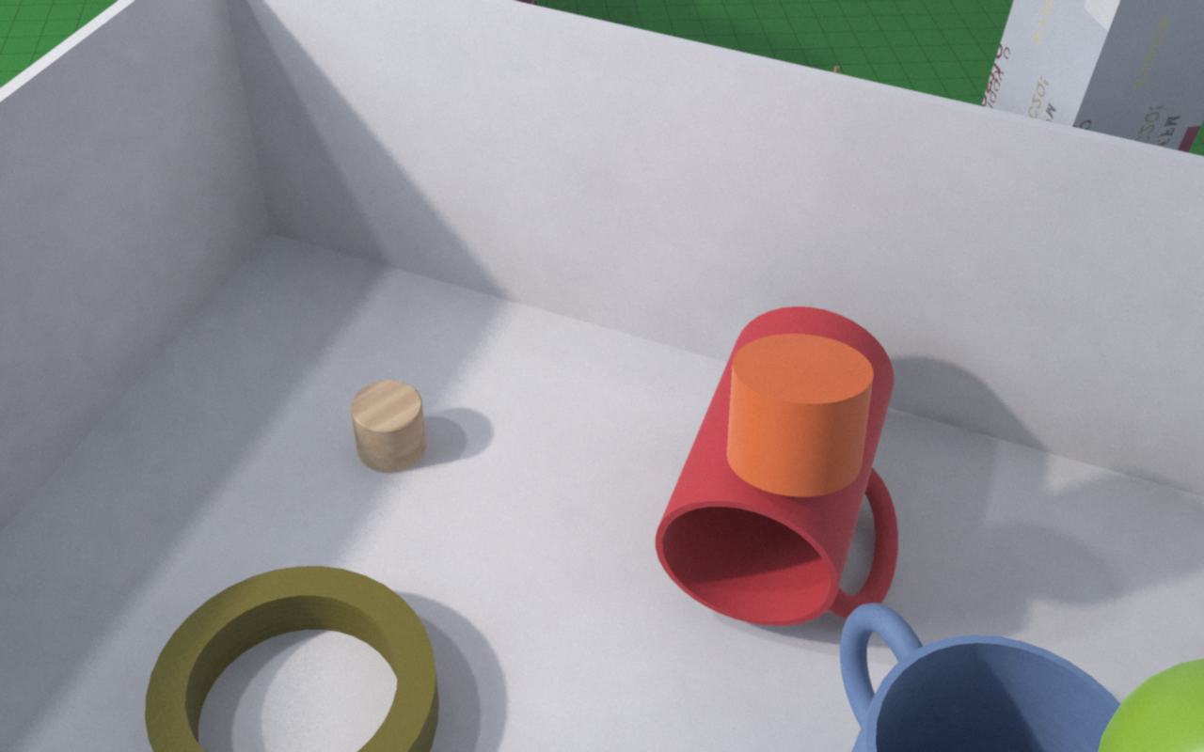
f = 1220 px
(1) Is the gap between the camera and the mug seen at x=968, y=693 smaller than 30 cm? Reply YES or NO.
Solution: NO
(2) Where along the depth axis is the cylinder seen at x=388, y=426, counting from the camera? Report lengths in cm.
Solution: 52.8 cm
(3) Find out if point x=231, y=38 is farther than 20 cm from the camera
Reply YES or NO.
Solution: YES
